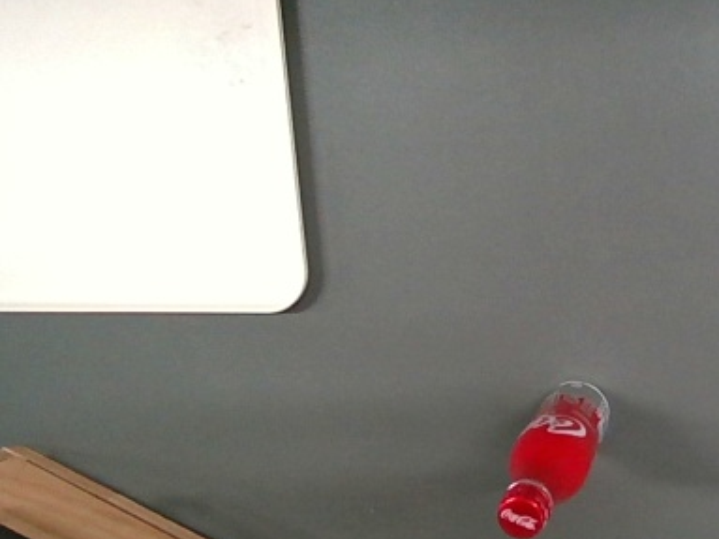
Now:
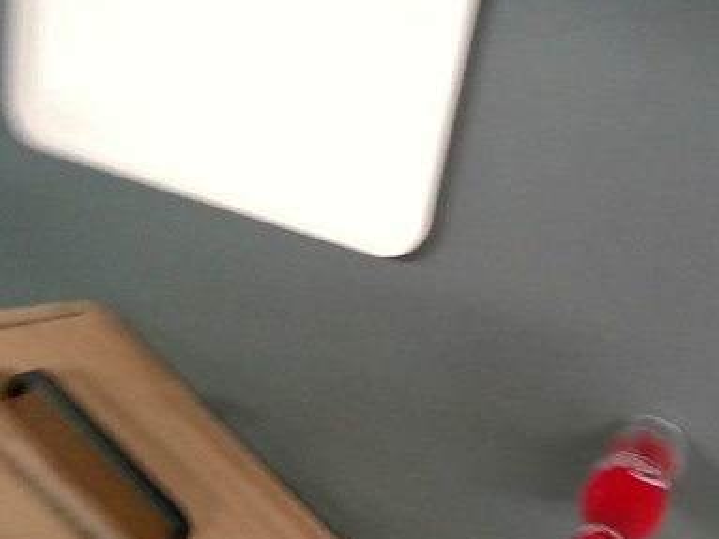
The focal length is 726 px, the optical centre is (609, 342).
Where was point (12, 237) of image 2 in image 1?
out of view
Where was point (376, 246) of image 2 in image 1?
[269, 304]
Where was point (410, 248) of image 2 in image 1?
[301, 295]
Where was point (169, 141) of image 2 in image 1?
[41, 268]
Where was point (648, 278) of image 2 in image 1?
[523, 255]
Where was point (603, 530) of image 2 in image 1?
[522, 482]
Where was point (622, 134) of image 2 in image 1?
[456, 130]
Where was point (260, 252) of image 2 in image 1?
[159, 346]
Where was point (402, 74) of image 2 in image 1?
[239, 137]
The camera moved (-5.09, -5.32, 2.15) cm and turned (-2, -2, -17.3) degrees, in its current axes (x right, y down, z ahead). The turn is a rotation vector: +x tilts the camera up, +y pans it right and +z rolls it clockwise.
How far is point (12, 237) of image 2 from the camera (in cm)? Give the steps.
In image 1: out of view, so can't triangulate
Depth ≈ 63.9 cm
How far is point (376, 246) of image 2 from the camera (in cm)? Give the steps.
In image 1: (269, 304)
Lens distortion: small
Without the rotation = (269, 304) rotated by (2, 2, 17.3) degrees = (328, 185)
Parallax in y = 185 - 246 = -61 px
Pixels from centre = 185 - 342 = -157 px
Depth = (focal length * move down - pixels from centre * move ahead) / parallax = (726 * (-5.32) - (-157) * 2.15) / (-61) = (-3862.32 - (-337.55)) / (-61) = -3524.77 / (-61) = 57.8 cm
